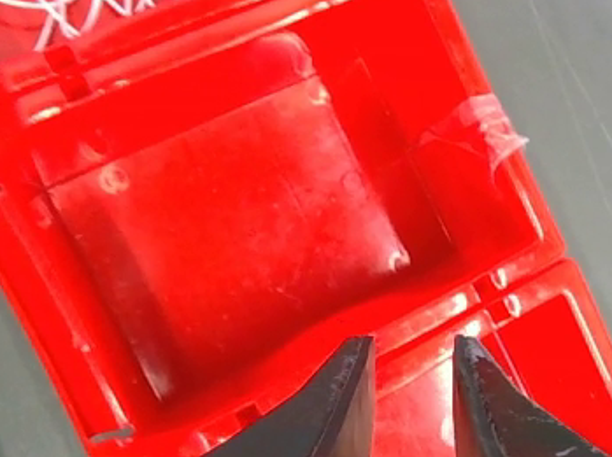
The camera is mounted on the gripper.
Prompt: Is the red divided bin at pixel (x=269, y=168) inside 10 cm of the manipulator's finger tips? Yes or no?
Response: no

